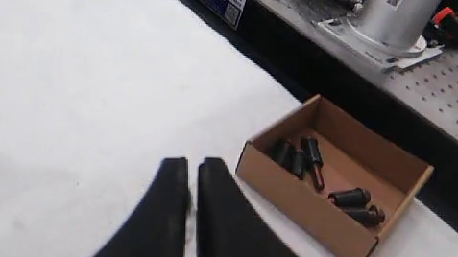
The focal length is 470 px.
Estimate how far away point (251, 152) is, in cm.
48.1
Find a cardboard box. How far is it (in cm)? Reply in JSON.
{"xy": [360, 159], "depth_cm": 56.5}
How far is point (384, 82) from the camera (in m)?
0.630
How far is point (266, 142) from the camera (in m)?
0.519
